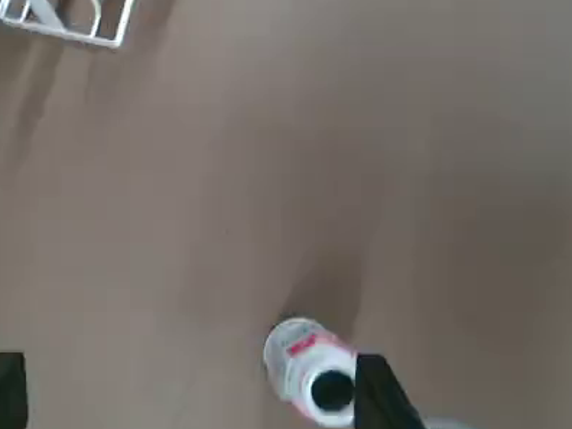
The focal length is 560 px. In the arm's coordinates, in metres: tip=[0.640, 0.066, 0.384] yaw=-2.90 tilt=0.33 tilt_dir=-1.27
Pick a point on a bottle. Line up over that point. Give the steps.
Bottle: at (312, 370)
Going straight down, the gripper lands at: (232, 317)
Offset right in the image: about 0.054 m
Offset up in the image: about -0.026 m
Image right, in the arm's axes = (cos(yaw), sin(yaw)) = (cos(-2.90), sin(-2.90)) = (-0.971, -0.239)
Image up, in the arm's axes = (-sin(yaw), cos(yaw)) = (0.239, -0.971)
Move = offset right * image right + offset up * image up = 0.054 * (-0.971, -0.239) + (-0.026) * (0.239, -0.971) = (-0.059, 0.012) m
Goal = tip + move = (0.640, 0.066) + (-0.059, 0.012) = (0.581, 0.078) m
Distance to move = sqrt((-0.059)^2 + 0.012^2) = 0.060 m
Lined up already (within 0.02 m)? 0.060 >= 0.02, so no
